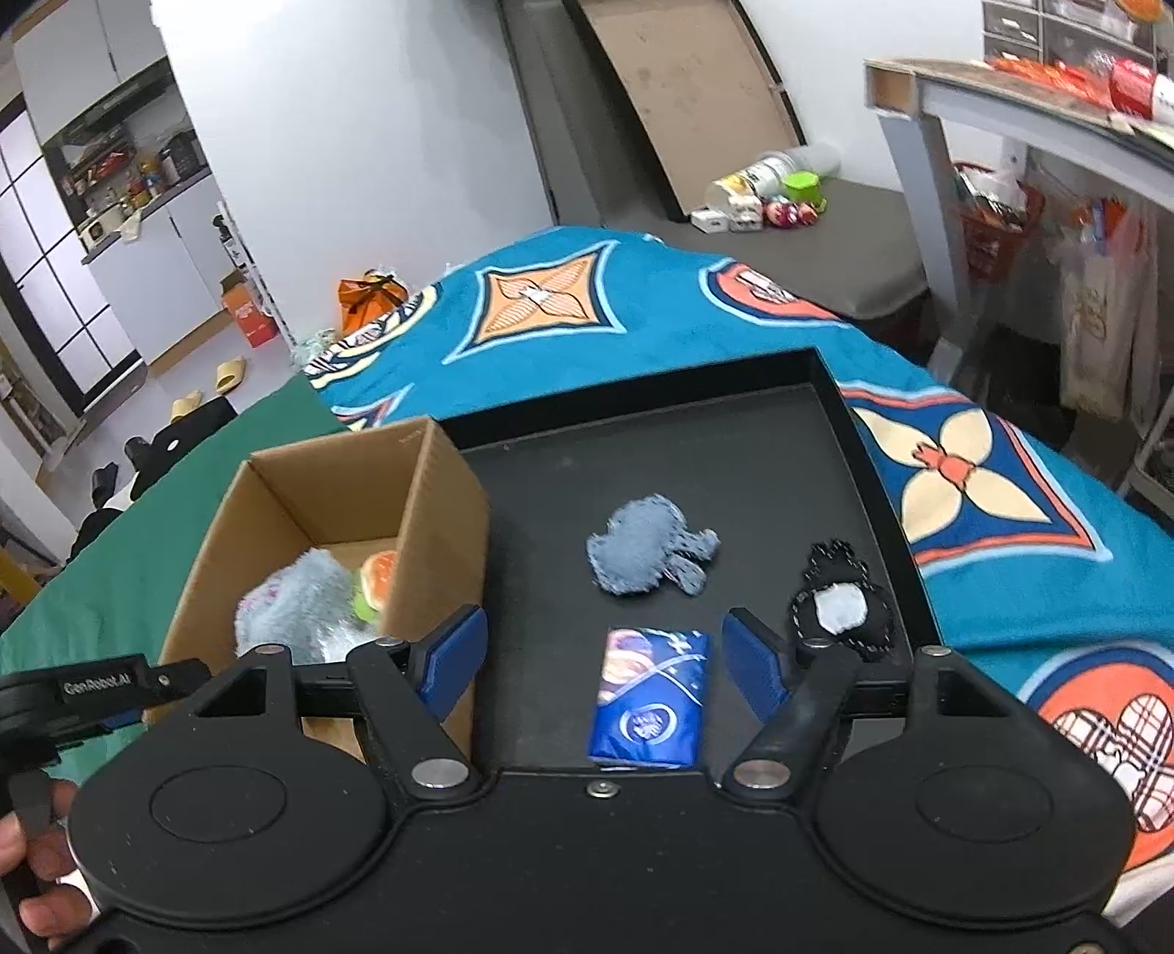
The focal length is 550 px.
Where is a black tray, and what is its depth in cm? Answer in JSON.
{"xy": [752, 445], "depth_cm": 34.5}
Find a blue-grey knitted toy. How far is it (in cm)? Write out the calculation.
Position in the image: (646, 538)
Edge pixels: (587, 544), (717, 545)
Size in the image = √((717 - 587)² + (545 - 544)²) = 130 px
True size ≈ 7.4 cm
Depth = focal length · true size / size in the image = 550 · 7.4 / 130 = 31.3 cm
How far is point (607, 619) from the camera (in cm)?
29.1
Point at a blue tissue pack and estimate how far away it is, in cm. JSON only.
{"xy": [650, 704], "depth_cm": 23.4}
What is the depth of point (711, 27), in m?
0.658
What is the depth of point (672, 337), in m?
0.456
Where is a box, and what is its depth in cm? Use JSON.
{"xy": [356, 494], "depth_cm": 32.7}
